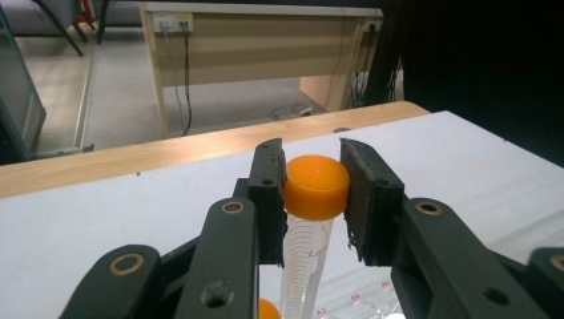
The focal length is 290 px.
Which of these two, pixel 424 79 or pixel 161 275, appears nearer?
pixel 161 275

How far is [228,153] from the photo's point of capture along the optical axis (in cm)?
44.5

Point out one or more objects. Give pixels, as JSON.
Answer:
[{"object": "clear graduated plastic tube", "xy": [307, 259]}]

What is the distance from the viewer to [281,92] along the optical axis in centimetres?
241.9

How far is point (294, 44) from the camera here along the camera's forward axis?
5.276ft

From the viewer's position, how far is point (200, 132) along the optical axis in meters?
1.777

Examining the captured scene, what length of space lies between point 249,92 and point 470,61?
159.6 centimetres

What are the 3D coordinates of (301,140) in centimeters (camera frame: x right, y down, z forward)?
(3.1, -3.1, 46.2)

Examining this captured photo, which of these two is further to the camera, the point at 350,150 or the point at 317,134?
the point at 317,134

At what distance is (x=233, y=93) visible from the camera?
2318 mm

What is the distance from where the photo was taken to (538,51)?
3.032 feet

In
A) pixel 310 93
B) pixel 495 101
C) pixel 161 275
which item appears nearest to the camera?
pixel 161 275

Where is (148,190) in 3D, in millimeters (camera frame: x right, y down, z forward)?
(-156, 36, 337)

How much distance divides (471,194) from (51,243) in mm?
484

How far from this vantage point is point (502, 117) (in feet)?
3.484

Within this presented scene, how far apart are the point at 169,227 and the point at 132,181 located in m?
0.094

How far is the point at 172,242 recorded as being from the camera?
0.280 meters

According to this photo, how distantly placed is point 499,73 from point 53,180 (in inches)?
52.12
